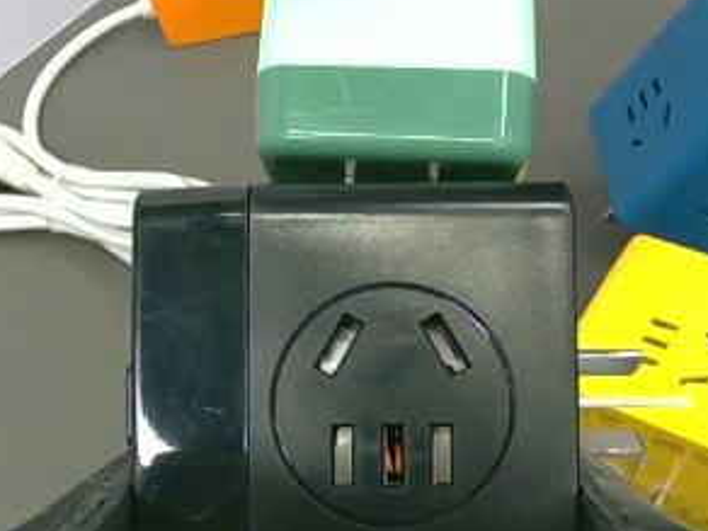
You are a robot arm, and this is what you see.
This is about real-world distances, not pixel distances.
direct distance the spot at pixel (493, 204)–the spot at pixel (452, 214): 0.2 inches
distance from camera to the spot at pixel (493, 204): 4.9 inches
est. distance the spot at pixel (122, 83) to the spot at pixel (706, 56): 11.9 inches
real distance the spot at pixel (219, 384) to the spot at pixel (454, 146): 1.8 inches
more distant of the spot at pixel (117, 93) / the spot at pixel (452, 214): the spot at pixel (117, 93)
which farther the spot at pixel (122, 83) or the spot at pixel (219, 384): the spot at pixel (122, 83)
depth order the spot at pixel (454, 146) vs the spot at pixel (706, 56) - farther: the spot at pixel (706, 56)
